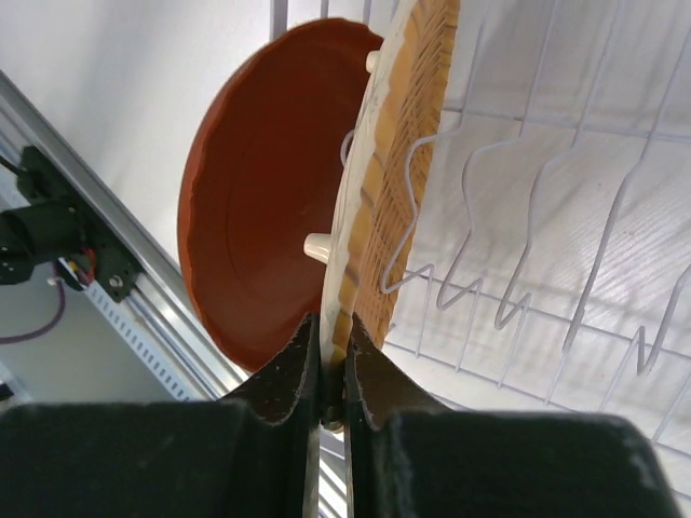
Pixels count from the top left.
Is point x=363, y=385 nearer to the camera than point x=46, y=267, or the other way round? point x=363, y=385
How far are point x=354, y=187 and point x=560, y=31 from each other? roughly 19.2 centimetres
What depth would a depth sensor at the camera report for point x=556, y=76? roughly 23.0 centimetres
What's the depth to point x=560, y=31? roughly 22.3 centimetres
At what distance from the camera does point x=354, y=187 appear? roughly 10.7 centimetres
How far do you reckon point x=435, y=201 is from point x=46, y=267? roughly 52.6 centimetres
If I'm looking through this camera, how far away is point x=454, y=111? roughly 26.1 centimetres
